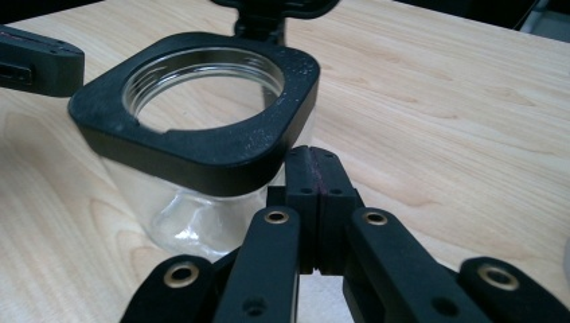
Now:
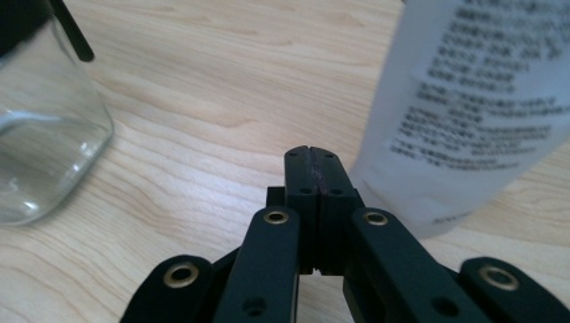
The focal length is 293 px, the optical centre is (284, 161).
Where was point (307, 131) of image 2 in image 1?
[498, 225]
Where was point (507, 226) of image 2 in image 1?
out of view
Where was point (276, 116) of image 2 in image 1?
[459, 201]
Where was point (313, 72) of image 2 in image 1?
[489, 154]
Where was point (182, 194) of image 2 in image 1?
hidden
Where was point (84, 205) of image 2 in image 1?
hidden
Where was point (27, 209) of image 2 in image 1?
hidden
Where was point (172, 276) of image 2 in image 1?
on the gripper
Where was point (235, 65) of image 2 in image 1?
[404, 135]
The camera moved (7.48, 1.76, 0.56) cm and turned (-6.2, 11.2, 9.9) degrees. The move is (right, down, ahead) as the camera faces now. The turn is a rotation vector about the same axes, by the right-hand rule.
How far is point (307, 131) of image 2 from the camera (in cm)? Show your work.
Match in image 1: (498, 225)
Lens distortion: small
Corrected for the turn = (498, 225) rotated by (6.2, -11.2, -9.9) degrees = (423, 159)
Shift in x = 423 - 307 = 116 px
Pixels from centre = 423 - 284 = 139 px
Depth = (focal length × move right - pixels from centre × move ahead) / shift = (293 × 7.48 - 139 × 0.56) / 116 = (2191.64 - 77.84) / 116 = 2113.8 / 116 = 18.2 cm
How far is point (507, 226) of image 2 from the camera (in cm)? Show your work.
Match in image 1: out of view, so can't triangulate
Depth ≈ 14.5 cm
